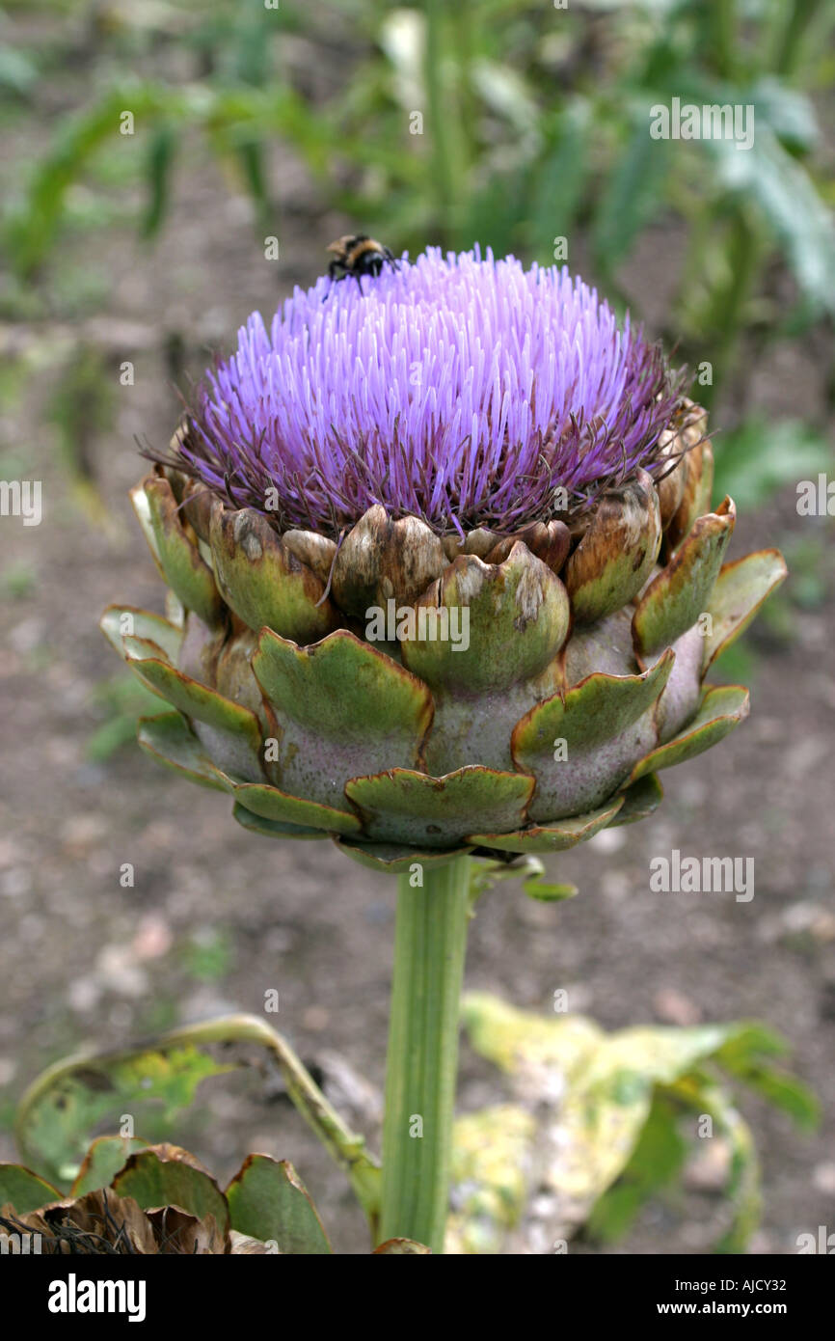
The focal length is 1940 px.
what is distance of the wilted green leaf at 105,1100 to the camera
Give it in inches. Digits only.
17

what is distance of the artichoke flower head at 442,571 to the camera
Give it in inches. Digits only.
13

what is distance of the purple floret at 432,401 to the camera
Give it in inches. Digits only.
14

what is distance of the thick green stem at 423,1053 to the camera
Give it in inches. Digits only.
15

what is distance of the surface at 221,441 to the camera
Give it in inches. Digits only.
14

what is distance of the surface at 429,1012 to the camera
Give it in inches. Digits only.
15

